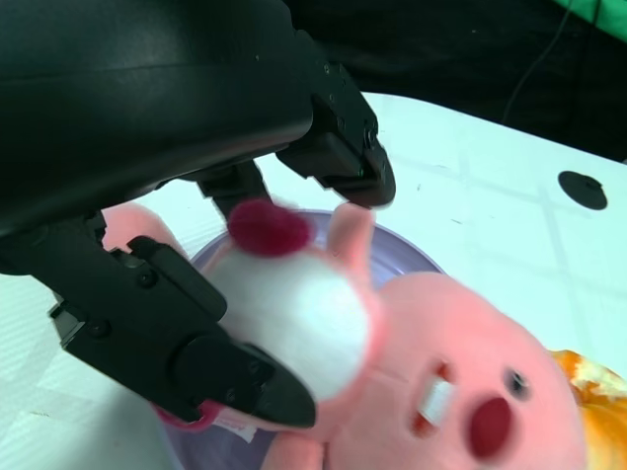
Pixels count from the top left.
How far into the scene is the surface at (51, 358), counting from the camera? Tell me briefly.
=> Close to 22.3 centimeters.
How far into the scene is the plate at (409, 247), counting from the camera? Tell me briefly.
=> Close to 28.7 centimeters.
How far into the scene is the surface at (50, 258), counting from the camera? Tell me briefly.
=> Close to 7.1 centimeters.
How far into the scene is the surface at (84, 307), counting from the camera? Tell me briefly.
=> Close to 7.5 centimeters.
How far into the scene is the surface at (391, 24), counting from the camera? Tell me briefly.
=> Close to 64.9 centimeters.
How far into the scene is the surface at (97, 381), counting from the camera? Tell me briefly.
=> Close to 22.1 centimeters.
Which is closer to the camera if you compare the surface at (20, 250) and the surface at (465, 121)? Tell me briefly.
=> The surface at (20, 250) is closer to the camera.
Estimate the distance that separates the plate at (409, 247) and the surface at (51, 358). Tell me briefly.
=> It comes to 23.7 centimeters.
